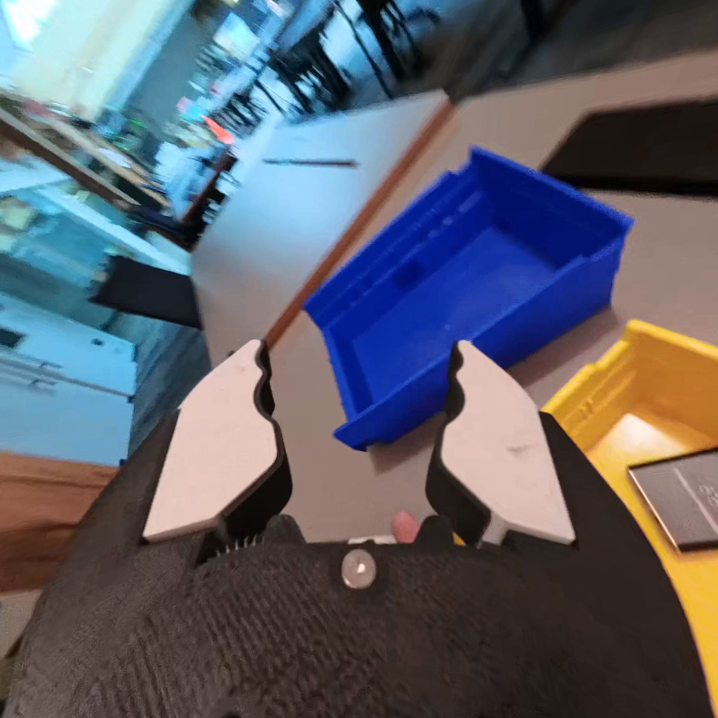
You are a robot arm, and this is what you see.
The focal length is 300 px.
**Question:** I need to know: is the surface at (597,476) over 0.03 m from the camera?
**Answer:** yes

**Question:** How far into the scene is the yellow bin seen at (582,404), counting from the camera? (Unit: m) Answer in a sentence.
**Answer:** Along the camera's viewing axis, the yellow bin seen at (582,404) is 0.204 m out.

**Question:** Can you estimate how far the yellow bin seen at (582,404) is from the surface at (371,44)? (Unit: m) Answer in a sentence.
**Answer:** The yellow bin seen at (582,404) lies at a distance from the surface at (371,44) of about 4.393 m.

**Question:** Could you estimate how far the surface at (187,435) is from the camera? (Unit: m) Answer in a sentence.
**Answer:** From the lens, the surface at (187,435) is about 0.079 m away.

